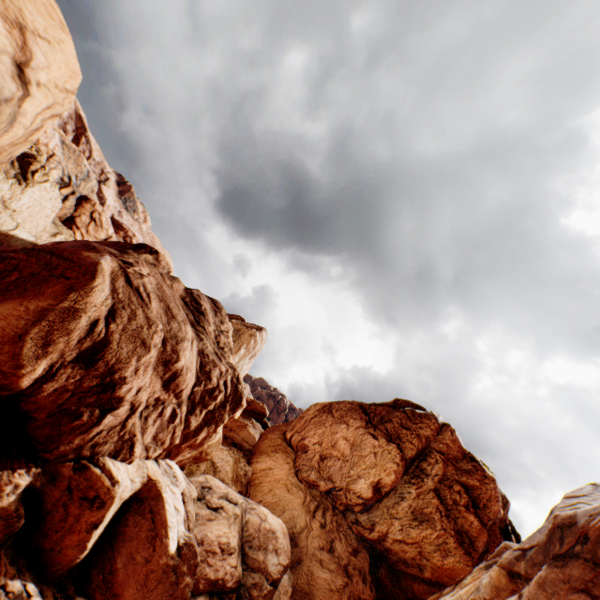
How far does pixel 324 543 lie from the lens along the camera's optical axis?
28781mm

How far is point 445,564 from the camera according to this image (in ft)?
76.2

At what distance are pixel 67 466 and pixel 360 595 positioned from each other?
1159 inches

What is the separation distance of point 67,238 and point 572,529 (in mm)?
32472

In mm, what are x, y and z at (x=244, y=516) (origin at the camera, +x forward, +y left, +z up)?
(23781, 4422, -17130)

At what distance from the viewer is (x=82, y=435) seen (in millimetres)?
11805

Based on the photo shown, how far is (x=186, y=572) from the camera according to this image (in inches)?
492

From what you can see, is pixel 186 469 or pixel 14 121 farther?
pixel 186 469

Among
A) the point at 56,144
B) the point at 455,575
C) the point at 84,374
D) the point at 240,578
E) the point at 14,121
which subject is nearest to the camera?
the point at 14,121

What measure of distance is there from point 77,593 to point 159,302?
465 inches

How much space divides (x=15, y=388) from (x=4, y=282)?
4.32 m

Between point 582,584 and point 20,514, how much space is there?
15.6 meters

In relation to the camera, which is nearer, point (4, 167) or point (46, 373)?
point (46, 373)

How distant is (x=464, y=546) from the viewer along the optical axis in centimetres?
2386

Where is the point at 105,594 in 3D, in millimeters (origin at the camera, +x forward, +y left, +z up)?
(10875, 7052, -10688)

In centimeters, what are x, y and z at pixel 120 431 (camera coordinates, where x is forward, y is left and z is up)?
(1317, 788, -578)

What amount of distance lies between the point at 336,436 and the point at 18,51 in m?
34.1

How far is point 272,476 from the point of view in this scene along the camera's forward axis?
3241 centimetres

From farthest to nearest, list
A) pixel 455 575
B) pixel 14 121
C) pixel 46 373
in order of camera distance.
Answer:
pixel 455 575 > pixel 46 373 > pixel 14 121

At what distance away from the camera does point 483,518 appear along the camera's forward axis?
81.1 ft

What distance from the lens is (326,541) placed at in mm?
28891

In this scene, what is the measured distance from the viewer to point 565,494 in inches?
414

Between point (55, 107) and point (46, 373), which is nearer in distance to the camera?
point (55, 107)
